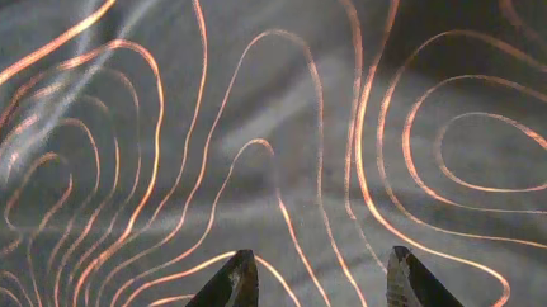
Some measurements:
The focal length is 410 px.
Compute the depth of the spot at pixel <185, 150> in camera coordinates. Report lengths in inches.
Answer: about 7.7 in
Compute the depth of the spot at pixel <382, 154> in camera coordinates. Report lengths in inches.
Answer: about 6.3 in
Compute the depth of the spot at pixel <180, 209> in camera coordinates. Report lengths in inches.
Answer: about 8.0 in
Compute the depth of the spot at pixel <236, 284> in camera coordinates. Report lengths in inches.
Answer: about 3.0 in
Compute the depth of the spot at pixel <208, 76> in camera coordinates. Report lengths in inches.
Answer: about 7.2 in
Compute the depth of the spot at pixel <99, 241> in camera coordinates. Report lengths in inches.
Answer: about 8.9 in
